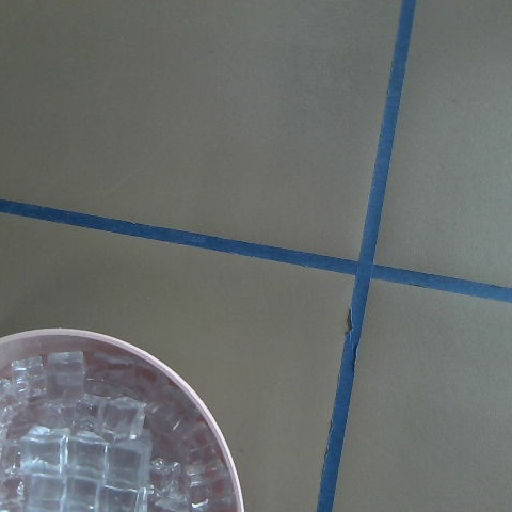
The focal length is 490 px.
Query: Check whether the width of the ice seen at (x=127, y=456) is under 6 cm.
(A) No
(B) Yes
Result: B
